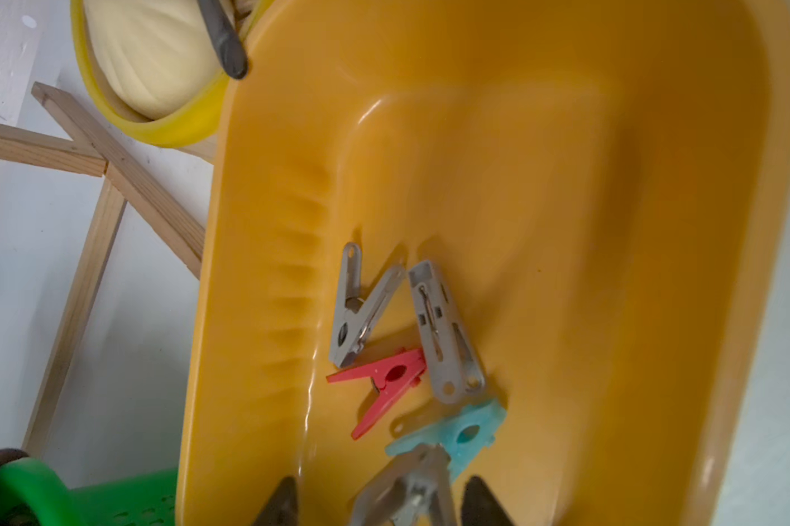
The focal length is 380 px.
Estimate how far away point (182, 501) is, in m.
0.16
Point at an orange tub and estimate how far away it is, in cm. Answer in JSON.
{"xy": [593, 182], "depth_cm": 14.1}
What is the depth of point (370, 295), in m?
0.17
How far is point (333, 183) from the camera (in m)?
0.19
